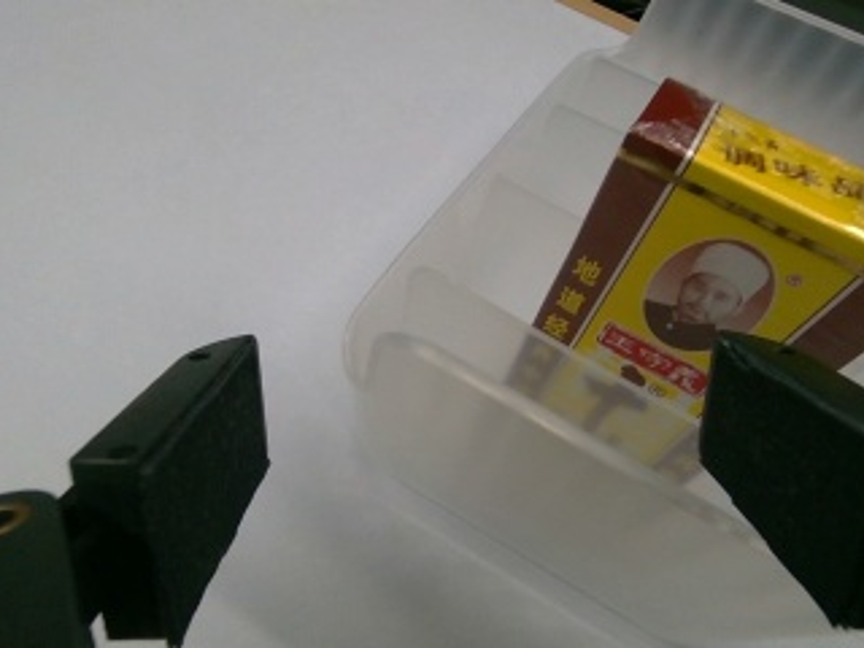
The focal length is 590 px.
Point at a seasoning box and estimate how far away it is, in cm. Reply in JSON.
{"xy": [746, 236], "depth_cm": 12.2}
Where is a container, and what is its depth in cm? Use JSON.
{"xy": [630, 544], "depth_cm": 14.0}
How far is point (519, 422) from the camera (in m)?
0.123
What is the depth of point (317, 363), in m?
0.216
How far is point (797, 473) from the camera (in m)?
0.075
